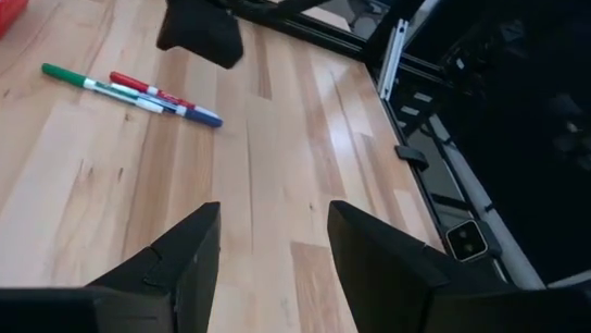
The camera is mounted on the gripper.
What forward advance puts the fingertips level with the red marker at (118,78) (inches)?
12.8
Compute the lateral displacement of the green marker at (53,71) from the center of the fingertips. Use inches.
8.8 to the left
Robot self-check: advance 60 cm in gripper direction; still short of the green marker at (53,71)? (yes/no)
No.
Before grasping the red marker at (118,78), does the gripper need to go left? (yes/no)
Yes.
